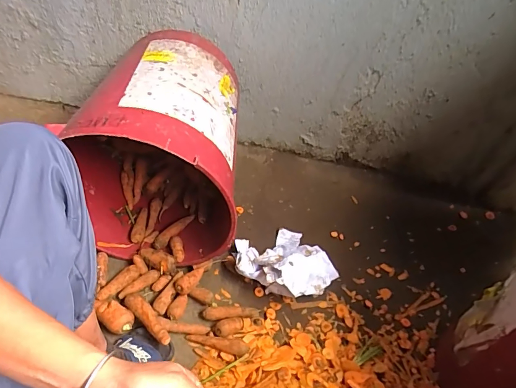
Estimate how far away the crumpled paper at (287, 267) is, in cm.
97.4
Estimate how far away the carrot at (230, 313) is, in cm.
89.6
